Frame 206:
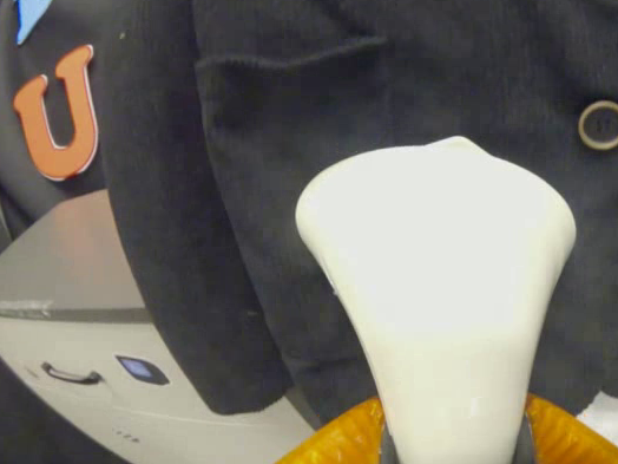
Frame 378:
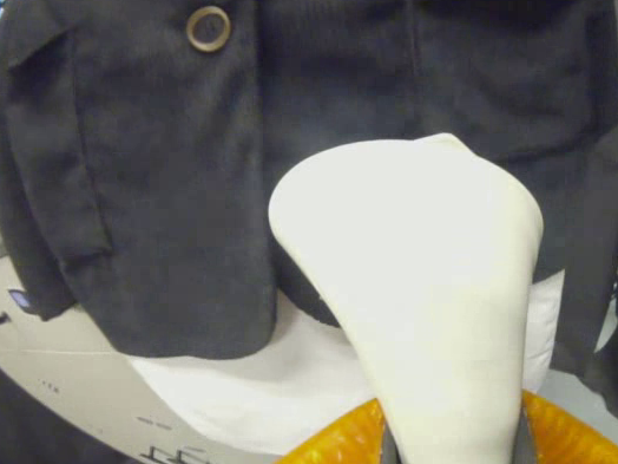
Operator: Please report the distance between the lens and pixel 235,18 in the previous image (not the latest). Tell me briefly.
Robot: I'd say 12.9 cm.
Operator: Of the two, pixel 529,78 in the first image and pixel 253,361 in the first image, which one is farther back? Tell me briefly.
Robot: My answer is pixel 253,361 in the first image.
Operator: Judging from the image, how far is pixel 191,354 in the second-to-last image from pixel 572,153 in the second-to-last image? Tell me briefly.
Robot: roughly 21.0 cm
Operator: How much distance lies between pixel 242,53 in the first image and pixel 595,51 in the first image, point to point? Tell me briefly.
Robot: ~13.7 cm
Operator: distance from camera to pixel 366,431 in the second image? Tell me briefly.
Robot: 10.9 cm or so.
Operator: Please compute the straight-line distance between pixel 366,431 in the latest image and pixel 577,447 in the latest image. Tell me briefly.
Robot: My estimate is 6.8 cm.
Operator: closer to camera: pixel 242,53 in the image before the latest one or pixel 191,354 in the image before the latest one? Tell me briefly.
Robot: Pixel 242,53 in the image before the latest one is closest.
